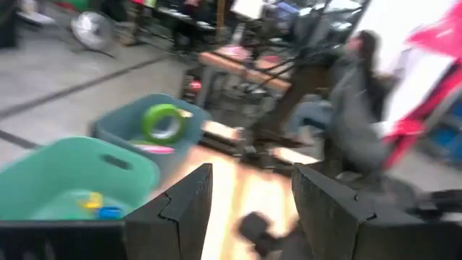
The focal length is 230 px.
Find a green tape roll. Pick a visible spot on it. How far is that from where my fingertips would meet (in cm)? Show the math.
Where the fingertips would meet: pixel (254, 173), depth ≈ 11.0 cm
Green tape roll: pixel (166, 136), depth ≈ 67.0 cm
Forward = object depth - fingertip depth = 67.0 - 11.0 = 56.0 cm
Right of the fingertips ≈ -20.0 cm
Down from the fingertips ≈ -0.6 cm
Total distance = sqrt(forward^2 + right^2 + down^2) = sqrt(56.0^2 + (-20.0)^2 + (-0.6)^2) = 59.5 cm
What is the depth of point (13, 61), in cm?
244.2
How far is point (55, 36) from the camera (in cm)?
335.4
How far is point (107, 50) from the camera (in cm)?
357.2
